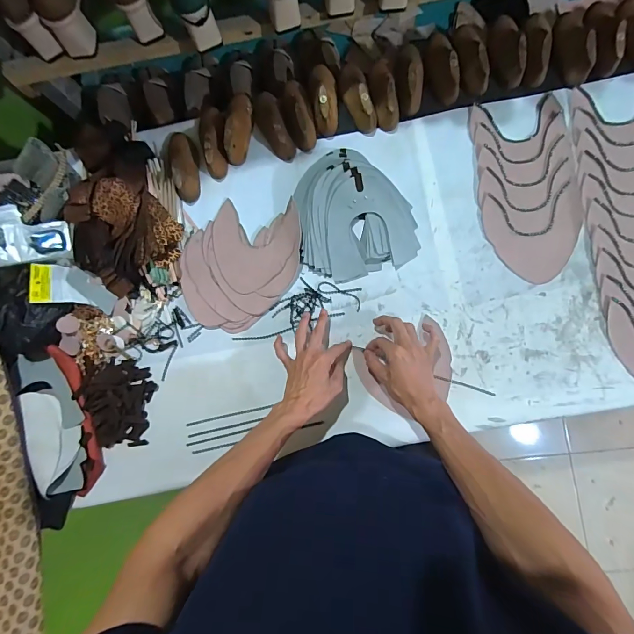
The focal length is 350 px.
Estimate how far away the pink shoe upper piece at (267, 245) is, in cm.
65.5
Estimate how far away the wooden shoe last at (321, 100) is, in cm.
65.5
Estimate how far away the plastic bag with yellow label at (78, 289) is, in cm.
64.3
